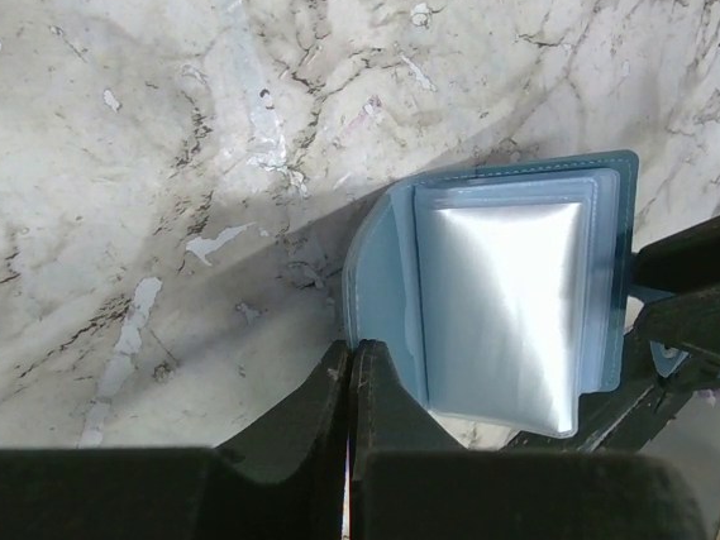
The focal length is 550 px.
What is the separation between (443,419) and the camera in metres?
0.247

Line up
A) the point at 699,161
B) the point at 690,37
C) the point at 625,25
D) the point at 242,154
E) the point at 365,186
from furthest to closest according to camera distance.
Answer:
the point at 699,161 → the point at 690,37 → the point at 625,25 → the point at 365,186 → the point at 242,154

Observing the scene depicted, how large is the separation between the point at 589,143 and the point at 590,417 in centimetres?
17.8

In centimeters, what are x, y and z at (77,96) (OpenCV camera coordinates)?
(-6.4, -3.9, 12.8)

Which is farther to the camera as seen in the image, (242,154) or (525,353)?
(525,353)

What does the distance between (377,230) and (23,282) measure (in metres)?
0.091

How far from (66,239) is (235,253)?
4.4 cm

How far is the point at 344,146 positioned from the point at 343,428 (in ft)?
0.357

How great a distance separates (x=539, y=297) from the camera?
0.643 ft

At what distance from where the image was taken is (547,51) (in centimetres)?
21.7

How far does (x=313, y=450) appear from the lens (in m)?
0.076

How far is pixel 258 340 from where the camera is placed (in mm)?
176

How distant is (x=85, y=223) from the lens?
13.6 centimetres

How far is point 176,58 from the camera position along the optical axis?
0.452 ft

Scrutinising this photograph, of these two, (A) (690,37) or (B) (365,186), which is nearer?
(B) (365,186)

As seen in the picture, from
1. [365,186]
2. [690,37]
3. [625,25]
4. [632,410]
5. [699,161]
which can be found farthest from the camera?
[632,410]

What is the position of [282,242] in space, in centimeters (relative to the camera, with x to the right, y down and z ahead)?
(-2.4, -0.9, 17.1)

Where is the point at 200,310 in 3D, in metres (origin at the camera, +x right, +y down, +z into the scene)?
(-0.046, 0.012, 0.161)

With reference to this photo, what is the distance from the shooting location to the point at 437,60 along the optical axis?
0.186 metres

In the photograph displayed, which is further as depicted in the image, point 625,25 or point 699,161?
point 699,161

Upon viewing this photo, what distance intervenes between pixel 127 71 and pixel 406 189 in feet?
0.303

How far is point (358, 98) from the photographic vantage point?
172mm

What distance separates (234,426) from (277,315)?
0.040 metres
